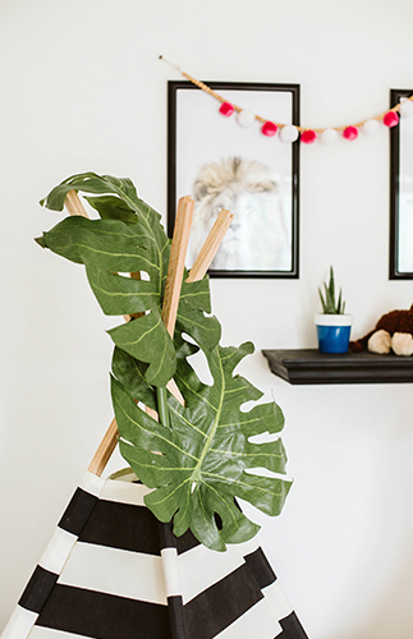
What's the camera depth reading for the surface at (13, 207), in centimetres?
186
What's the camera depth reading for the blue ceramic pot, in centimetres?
179
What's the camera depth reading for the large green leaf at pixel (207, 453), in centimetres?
115
